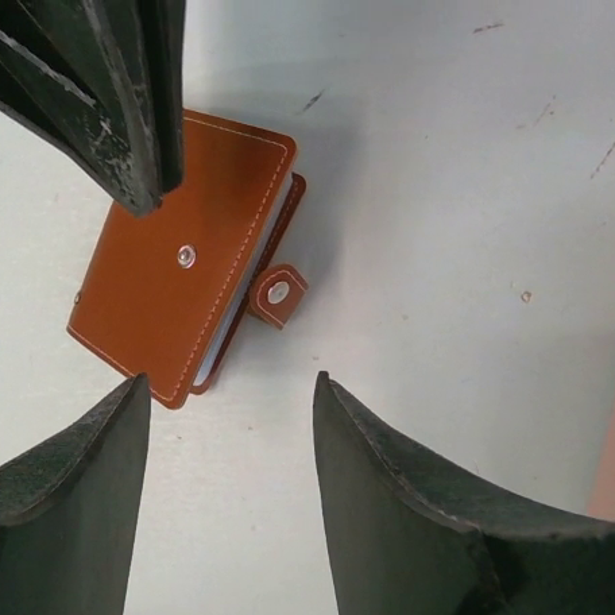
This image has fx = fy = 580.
- remaining stroke from the gripper tips to the wallet seen at x=181, y=275: 7.0 centimeters
- the wallet seen at x=181, y=275 L/R of the gripper: left
